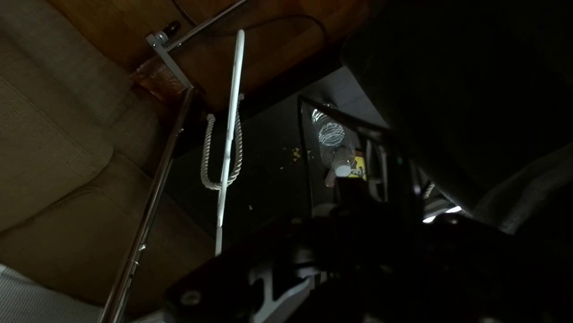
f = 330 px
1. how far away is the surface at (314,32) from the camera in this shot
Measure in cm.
approximately 113.9 cm
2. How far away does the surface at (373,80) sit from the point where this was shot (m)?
approximately 0.475 m
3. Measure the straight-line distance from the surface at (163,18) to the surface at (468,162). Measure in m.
approximately 1.031 m
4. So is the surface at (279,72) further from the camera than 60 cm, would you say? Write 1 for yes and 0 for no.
1
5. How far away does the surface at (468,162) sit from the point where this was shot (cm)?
approximately 31.4 cm
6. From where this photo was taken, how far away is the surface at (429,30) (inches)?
approximately 15.8 in
